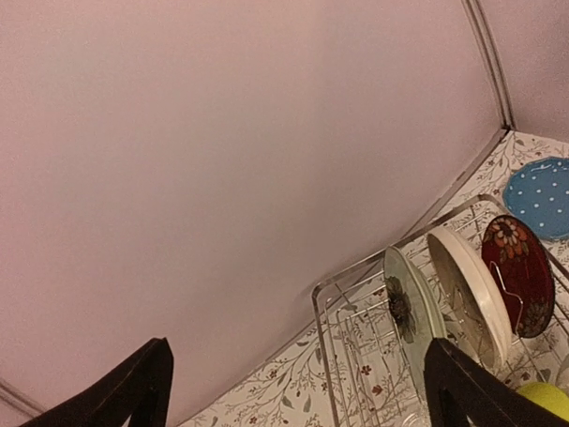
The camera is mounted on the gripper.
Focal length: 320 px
Moving the rack near (371, 391) the least distance sideways to touch a side border, which border, left or right, would it touch? Format: JSON -> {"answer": "right"}
Sliding the rack near (371, 391) straight sideways out of the frame, which way is the longer trip, right or left? Format: JSON -> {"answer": "left"}
